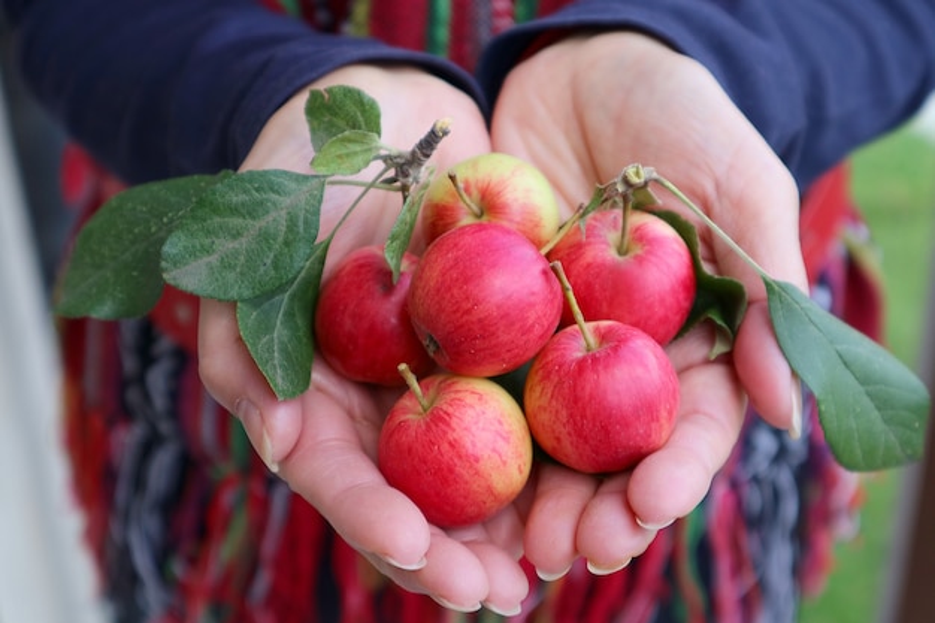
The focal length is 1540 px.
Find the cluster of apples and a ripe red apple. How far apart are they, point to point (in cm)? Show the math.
Cluster of apples: pixel (507, 329), depth: about 37.7 cm
Ripe red apple: pixel (456, 448), depth: about 37.1 cm
Gap in the image plane: about 3.1 cm
Depth gap = 37.7 - 37.1 = 0.6 cm
Total distance = sqrt(gap in the image plane^2 + depth gap^2) = sqrt(3.1^2 + 0.6^2) = 3.2 cm
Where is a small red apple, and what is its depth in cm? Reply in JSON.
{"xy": [599, 393], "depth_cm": 37.1}
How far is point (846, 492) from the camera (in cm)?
49.7
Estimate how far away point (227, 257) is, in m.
0.38
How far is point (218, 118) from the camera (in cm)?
42.9
